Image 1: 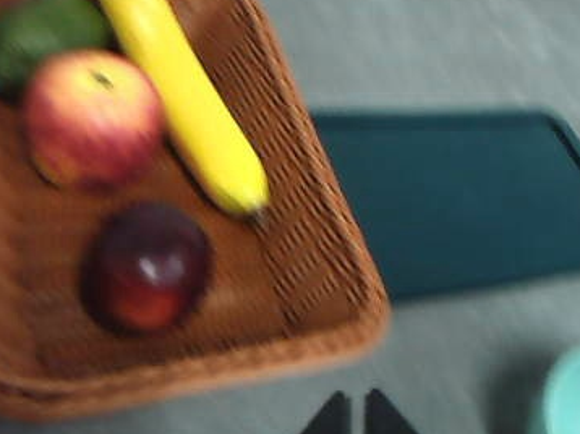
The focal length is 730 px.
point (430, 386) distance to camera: 43 cm
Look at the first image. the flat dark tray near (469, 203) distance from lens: 53 cm
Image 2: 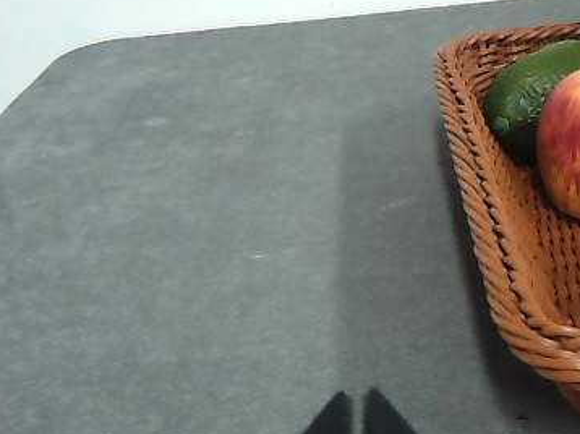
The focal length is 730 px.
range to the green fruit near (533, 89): 37 cm
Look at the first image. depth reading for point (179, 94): 44 cm
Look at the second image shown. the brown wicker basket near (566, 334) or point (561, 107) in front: the brown wicker basket near (566, 334)
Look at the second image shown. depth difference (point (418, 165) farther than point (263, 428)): 16 cm
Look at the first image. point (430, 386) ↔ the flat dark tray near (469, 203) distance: 16 cm
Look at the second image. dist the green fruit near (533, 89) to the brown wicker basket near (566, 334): 19 cm
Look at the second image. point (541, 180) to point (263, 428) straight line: 20 cm
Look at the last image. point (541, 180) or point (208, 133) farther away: point (208, 133)
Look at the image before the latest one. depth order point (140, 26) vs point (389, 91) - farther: point (389, 91)
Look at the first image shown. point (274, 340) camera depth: 40 cm
